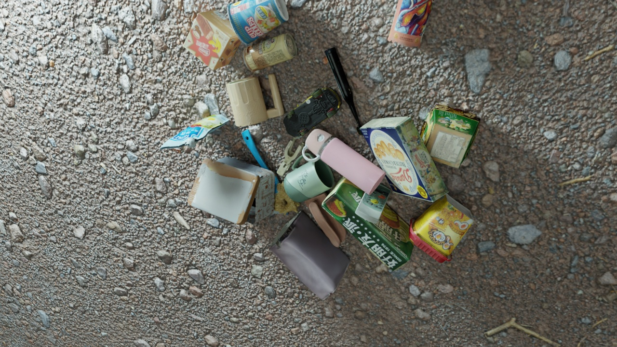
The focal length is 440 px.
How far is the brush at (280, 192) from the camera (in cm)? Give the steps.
Edges: (242, 132), (295, 212)
Real span parallel to the image plane: about 25.3 cm
Apparent span = sqrt((295 - 242)^2 + (212 - 132)^2) = 96 px
Depth = focal length * real span / apparent span = 440 * 25.3 / 96 = 116.0 cm
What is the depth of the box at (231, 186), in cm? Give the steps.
Edges: (195, 177), (274, 204)
Real span parallel to the image plane: about 21.2 cm
Apparent span = sqrt((274 - 195)^2 + (204 - 177)^2) = 83 px
Depth = focal length * real span / apparent span = 440 * 21.2 / 83 = 112.4 cm
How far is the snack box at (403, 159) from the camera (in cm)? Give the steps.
Edges: (384, 117), (430, 201)
Real span parallel to the image plane: about 20.8 cm
Apparent span = sqrt((430 - 384)^2 + (201 - 117)^2) = 96 px
Depth = focal length * real span / apparent span = 440 * 20.8 / 96 = 95.3 cm
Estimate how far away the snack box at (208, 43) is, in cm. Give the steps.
Edges: (192, 21), (234, 54)
Real span parallel to the image plane: about 12.4 cm
Apparent span = sqrt((234 - 192)^2 + (54 - 21)^2) = 53 px
Depth = focal length * real span / apparent span = 440 * 12.4 / 53 = 102.9 cm
